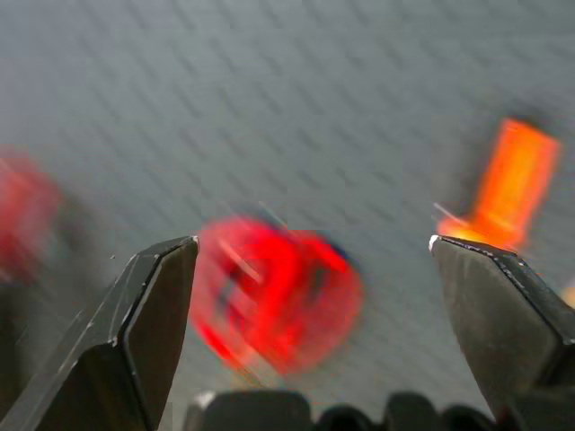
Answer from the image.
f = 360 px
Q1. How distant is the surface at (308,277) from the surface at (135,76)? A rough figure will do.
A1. 0.17 metres

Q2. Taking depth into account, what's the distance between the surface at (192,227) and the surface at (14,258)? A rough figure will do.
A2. 0.13 metres

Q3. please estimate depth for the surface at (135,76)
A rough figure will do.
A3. 0.20 metres

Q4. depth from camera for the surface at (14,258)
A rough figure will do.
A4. 0.25 metres

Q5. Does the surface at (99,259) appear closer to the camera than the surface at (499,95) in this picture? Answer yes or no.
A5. No

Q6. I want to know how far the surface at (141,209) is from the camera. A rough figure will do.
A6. 0.23 metres

